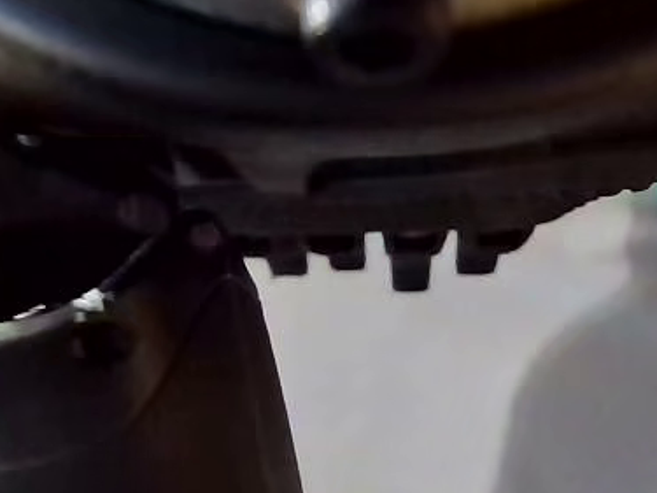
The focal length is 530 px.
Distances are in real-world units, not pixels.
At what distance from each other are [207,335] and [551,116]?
0.145 ft

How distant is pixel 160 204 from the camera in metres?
0.07

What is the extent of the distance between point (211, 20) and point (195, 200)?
25 millimetres

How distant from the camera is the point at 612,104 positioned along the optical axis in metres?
0.06

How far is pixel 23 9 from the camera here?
0.05 metres

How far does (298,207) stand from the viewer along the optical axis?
0.238 feet

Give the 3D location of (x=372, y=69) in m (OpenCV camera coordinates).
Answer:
(0.004, -0.016, 0.050)

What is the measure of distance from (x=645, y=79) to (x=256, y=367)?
5.3cm

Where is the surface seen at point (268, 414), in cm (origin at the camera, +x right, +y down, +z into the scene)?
(-0.8, 2.3, 7.0)

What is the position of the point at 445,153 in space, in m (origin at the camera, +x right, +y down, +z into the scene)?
(0.013, -0.010, 0.062)

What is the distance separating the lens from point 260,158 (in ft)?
0.20

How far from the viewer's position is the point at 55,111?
0.186 ft

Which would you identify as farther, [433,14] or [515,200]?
[515,200]

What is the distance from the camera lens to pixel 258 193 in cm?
6.9

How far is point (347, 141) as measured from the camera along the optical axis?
2.20 inches

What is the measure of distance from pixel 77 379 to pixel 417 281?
0.277ft

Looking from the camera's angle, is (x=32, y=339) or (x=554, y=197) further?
(x=554, y=197)

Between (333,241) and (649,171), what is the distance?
4.7 cm

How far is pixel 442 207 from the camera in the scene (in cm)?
7.3
